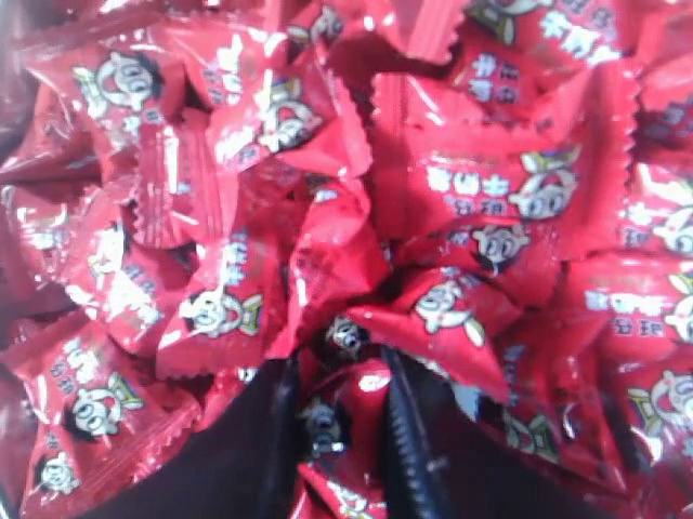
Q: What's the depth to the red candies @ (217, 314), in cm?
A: 11.5 cm
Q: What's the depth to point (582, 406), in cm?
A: 10.8 cm
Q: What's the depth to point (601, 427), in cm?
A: 10.8 cm
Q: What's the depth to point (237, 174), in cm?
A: 10.3 cm
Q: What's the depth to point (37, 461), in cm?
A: 13.7 cm
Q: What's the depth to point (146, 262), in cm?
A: 12.5 cm
